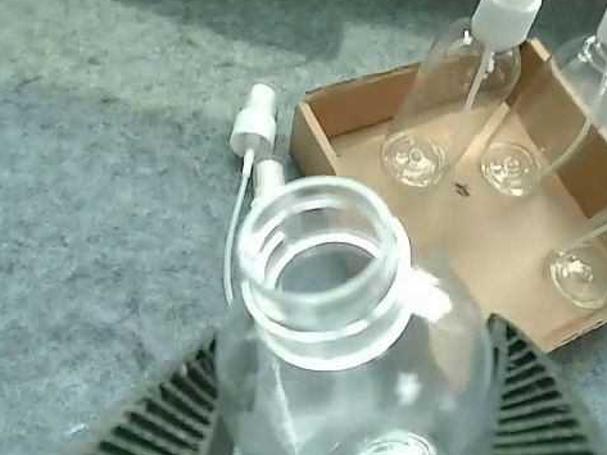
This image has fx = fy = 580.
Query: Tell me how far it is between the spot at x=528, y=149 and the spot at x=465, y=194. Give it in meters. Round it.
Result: 0.04 meters.
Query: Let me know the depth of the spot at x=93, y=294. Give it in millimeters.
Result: 268 millimeters.
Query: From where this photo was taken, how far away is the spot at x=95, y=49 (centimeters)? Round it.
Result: 33 centimeters.
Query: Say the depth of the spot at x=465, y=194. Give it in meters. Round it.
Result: 0.33 meters.
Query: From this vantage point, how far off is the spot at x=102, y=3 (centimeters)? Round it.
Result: 35 centimeters.
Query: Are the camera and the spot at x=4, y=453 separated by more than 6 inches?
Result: Yes.
